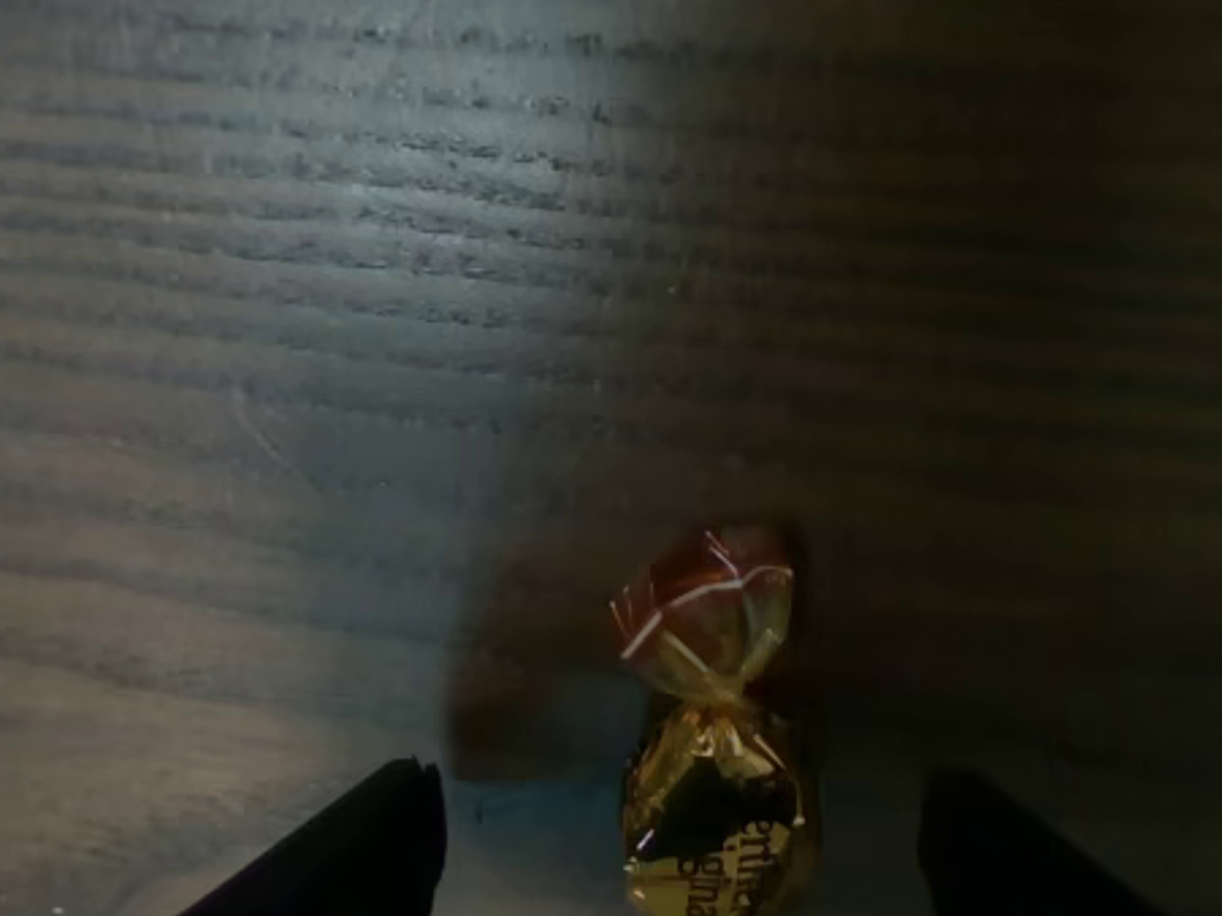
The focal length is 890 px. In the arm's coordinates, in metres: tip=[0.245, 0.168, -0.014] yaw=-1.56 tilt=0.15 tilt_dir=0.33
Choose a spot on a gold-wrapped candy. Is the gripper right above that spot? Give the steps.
Gold-wrapped candy: pixel (713, 746)
Where the gripper would land: (697, 768)
Gap right in the picture ~ 0.002 m
Gap up in the picture ~ 0.010 m
Picture right, in the arm's axes = (cos(yaw), sin(yaw)) = (cos(-1.56), sin(-1.56)) = (0.011, -1.000)
Picture up, in the arm's axes = (-sin(yaw), cos(yaw)) = (1.000, 0.011)
Move = gap right * picture right + gap up * picture up = 0.002 * (0.011, -1.000) + 0.010 * (1.000, 0.011) = (0.010, -0.002) m
Goal = tip + move = (0.245, 0.168) + (0.010, -0.002) = (0.255, 0.166) m
Length of the move = sqrt(0.010**2 + (-0.002)**2) = 0.010 m
Lined up (within 0.02 m)? 0.010 < 0.02, so yes
